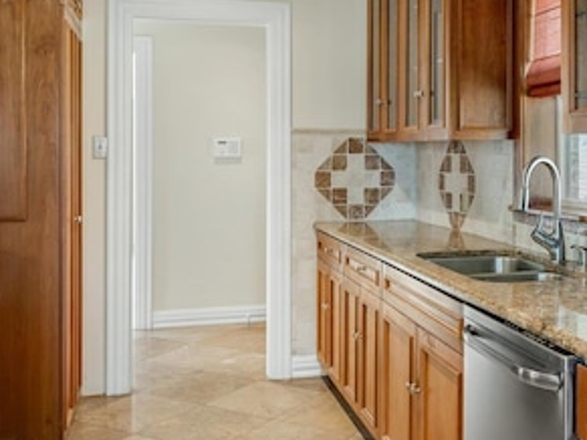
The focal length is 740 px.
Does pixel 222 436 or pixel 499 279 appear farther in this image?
pixel 222 436

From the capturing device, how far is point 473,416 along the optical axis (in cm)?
215

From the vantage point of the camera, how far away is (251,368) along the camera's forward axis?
186 inches

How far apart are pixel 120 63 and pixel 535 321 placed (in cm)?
302

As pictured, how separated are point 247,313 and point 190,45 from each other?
2077 mm

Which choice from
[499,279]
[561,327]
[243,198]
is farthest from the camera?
[243,198]

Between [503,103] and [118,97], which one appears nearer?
[503,103]

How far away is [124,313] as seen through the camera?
426 cm

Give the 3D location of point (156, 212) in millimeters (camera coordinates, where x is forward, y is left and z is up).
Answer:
(5688, 994, 65)

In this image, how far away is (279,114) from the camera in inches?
171

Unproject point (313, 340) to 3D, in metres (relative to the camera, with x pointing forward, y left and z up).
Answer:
(4.49, -0.13, -0.71)

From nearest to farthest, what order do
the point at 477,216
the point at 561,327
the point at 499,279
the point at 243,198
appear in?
the point at 561,327
the point at 499,279
the point at 477,216
the point at 243,198

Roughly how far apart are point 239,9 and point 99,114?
0.97 m

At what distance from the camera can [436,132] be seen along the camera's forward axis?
10.5ft

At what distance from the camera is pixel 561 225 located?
2617mm

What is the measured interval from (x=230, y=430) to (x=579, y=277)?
6.63ft

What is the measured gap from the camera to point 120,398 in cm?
426

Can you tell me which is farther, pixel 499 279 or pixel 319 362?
pixel 319 362

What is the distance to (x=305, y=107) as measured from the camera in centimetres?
435

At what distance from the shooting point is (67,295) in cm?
375

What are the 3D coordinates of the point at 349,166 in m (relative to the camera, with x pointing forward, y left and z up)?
(4.39, -0.34, 0.32)

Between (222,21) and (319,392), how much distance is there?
217 centimetres

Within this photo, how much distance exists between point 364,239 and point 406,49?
0.97m
